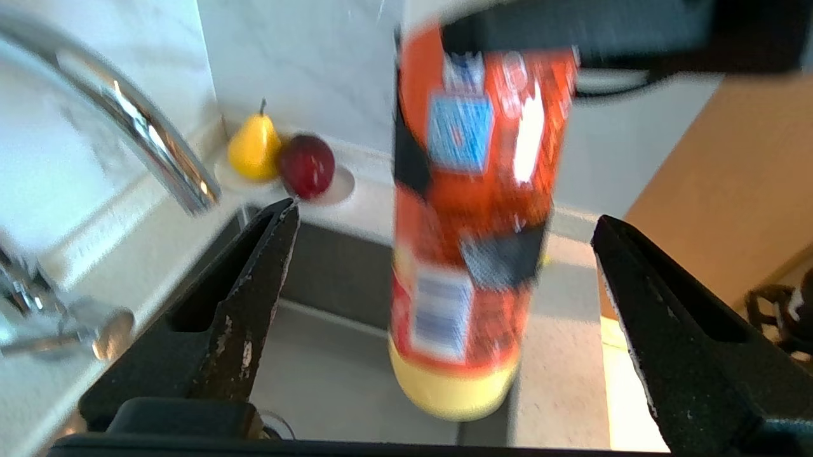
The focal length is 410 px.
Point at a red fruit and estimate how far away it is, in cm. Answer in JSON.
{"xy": [306, 154], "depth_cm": 52.7}
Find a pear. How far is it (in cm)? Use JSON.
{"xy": [255, 143], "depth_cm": 53.8}
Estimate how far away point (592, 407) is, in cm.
43.5
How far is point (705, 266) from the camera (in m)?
1.361
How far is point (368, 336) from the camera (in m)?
0.691
